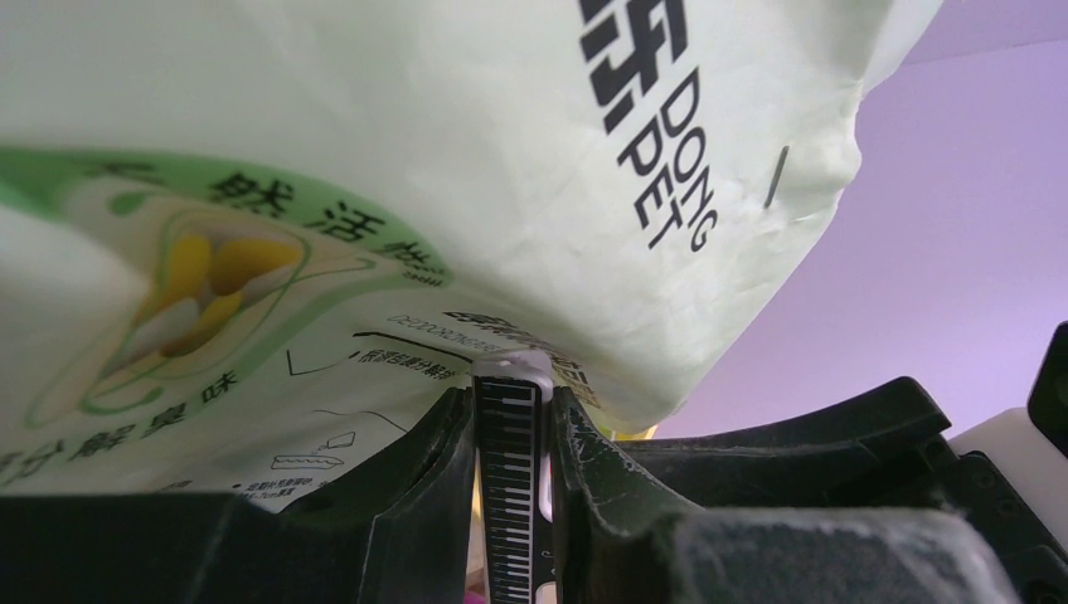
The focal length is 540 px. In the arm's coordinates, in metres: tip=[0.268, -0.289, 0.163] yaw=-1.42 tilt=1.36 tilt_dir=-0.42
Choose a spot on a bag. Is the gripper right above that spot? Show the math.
Bag: at (343, 194)
Where the gripper would land: (513, 398)
Offset right in the image ~ -0.086 m
Offset up in the image ~ 0.027 m
Image right, in the arm's axes = (cos(yaw), sin(yaw)) = (cos(-1.42), sin(-1.42)) = (0.150, -0.989)
Image up, in the arm's axes = (-sin(yaw), cos(yaw)) = (0.989, 0.150)
Move = offset right * image right + offset up * image up = -0.086 * (0.150, -0.989) + 0.027 * (0.989, 0.150) = (0.014, 0.089) m
Target = tip + move = (0.268, -0.289) + (0.014, 0.089) = (0.282, -0.200) m
Distance to move = sqrt(0.014**2 + 0.089**2) = 0.090 m
Lined up (within 0.02 m)? 0.090 >= 0.02, so no
